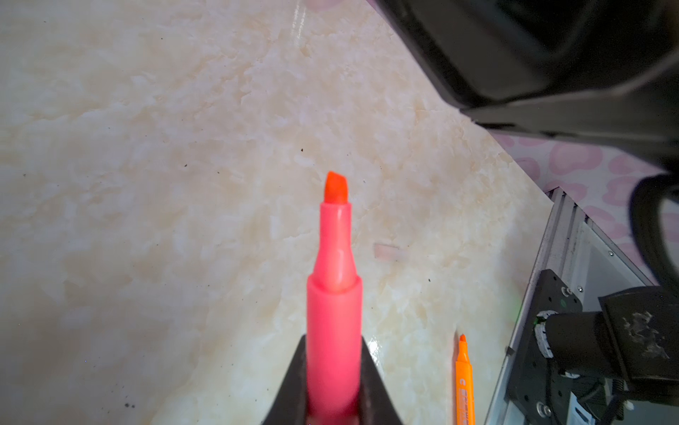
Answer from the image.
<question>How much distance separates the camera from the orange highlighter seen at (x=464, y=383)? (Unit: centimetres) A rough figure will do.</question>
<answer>24 cm</answer>
